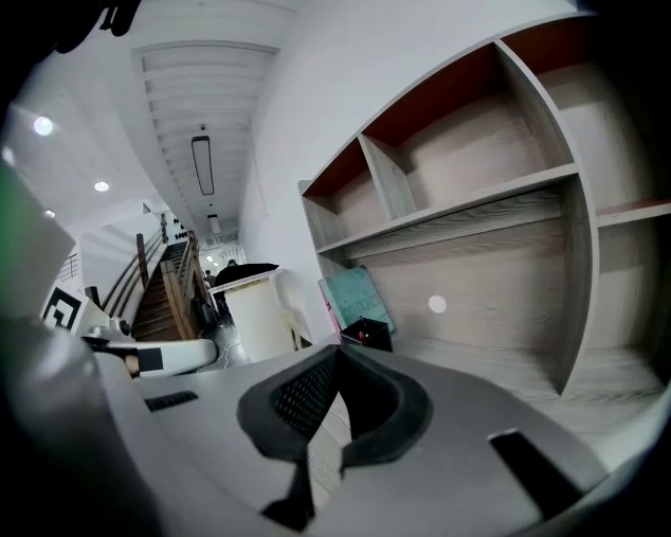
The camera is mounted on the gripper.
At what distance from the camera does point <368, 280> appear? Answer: about 540 mm
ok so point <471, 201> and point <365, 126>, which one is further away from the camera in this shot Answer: point <365, 126>
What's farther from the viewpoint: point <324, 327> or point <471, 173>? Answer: point <324, 327>
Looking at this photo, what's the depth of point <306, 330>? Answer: about 1312 mm
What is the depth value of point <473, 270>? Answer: about 283 mm
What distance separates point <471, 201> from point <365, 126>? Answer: about 245 mm
